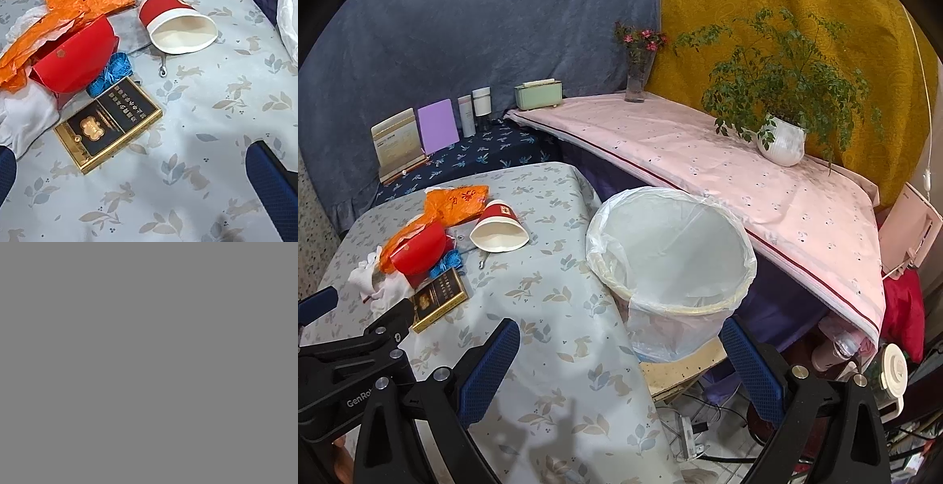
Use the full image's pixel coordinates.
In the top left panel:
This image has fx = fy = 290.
What's the range from the camera to the dark cigarette box near [108, 128]?
1. 260 millimeters
2. 528 millimeters
3. 1072 millimeters
1
What's the range from the camera to pixel [106, 127]?
1. 62 millimeters
2. 30 millimeters
3. 127 millimeters
4. 261 millimeters
4
What's the range from the camera to pixel [189, 50]?
1. 179 millimeters
2. 570 millimeters
3. 319 millimeters
4. 100 millimeters
3
What's the range from the camera to pixel [155, 24]?
1. 146 millimeters
2. 541 millimeters
3. 281 millimeters
3
